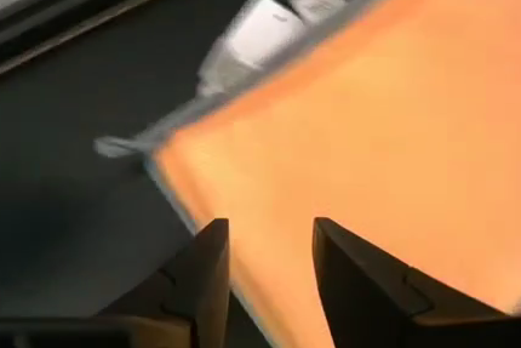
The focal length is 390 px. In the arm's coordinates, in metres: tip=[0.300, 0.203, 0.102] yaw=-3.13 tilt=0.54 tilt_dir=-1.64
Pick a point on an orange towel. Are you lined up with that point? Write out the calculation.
Orange towel: pixel (431, 135)
Where the gripper would land: (256, 240)
Error right in the picture ≈ 0.081 m
Error up in the picture ≈ 0.047 m
Picture right, in the arm's axes = (cos(yaw), sin(yaw)) = (cos(-3.13), sin(-3.13)) = (-1.000, -0.012)
Picture up, in the arm's axes = (-sin(yaw), cos(yaw)) = (0.012, -1.000)
Move = error right × picture right + error up × picture up = 0.081 × (-1.000, -0.012) + 0.047 × (0.012, -1.000) = (-0.080, -0.048) m
Target = tip + move = (0.300, 0.203) + (-0.080, -0.048) = (0.220, 0.155) m
Length of the move = √((-0.080)² + (-0.048)²) = 0.093 m
Lined up (within 0.02 m)? 0.093 ≥ 0.02, so no
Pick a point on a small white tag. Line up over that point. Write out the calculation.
Small white tag: pixel (319, 1)
Where the gripper would land: (256, 240)
Error right in the picture ≈ 0.043 m
Error up in the picture ≈ 0.138 m
Picture right, in the arm's axes = (cos(yaw), sin(yaw)) = (cos(-3.13), sin(-3.13)) = (-1.000, -0.012)
Picture up, in the arm's axes = (-sin(yaw), cos(yaw)) = (0.012, -1.000)
Move = error right × picture right + error up × picture up = 0.043 × (-1.000, -0.012) + 0.138 × (0.012, -1.000) = (-0.041, -0.139) m
Target = tip + move = (0.300, 0.203) + (-0.041, -0.139) = (0.259, 0.064) m
Length of the move = √((-0.041)² + (-0.139)²) = 0.145 m
Lined up before the move (within 0.02 m)? 0.145 ≥ 0.02, so no
